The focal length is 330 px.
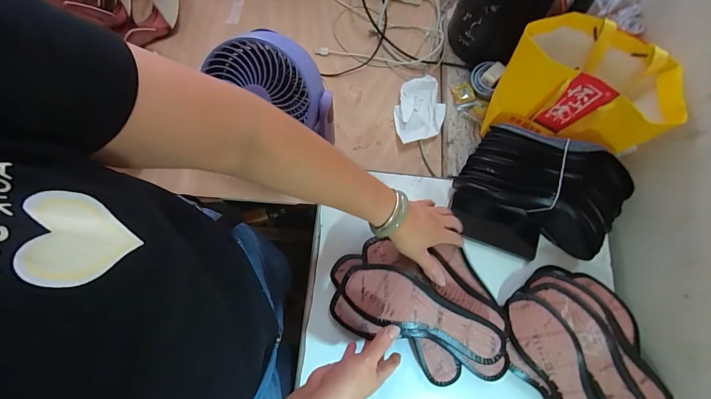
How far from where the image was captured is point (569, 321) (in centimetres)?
47.7

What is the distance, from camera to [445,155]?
65.1 cm

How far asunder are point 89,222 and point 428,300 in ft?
1.29

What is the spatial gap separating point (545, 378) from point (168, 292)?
1.759 feet

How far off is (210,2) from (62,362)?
2.457 ft

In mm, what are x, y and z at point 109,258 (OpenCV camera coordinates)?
(-122, 30, 164)

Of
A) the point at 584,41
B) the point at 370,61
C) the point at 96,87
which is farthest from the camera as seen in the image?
the point at 370,61

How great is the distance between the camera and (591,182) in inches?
20.48

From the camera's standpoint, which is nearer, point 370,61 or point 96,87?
point 96,87

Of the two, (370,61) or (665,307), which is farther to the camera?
(370,61)

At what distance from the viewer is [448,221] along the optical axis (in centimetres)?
51.1

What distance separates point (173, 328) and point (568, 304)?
1.795ft

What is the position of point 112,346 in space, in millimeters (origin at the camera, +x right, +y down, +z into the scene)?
(-281, 169, 379)

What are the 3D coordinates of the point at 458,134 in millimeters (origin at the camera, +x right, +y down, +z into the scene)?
(204, -129, 652)

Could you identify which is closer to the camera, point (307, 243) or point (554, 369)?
point (554, 369)

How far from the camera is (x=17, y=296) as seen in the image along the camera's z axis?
0.35 metres

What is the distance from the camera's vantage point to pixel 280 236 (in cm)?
120.0

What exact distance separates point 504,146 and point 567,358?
0.33 m

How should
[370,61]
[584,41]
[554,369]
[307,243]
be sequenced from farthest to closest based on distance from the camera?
[307,243], [370,61], [584,41], [554,369]

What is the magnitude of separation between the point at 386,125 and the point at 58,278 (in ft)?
2.00

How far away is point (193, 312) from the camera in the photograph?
1.365ft

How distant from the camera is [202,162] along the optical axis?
29.2 cm

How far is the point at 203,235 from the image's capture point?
43.6 centimetres
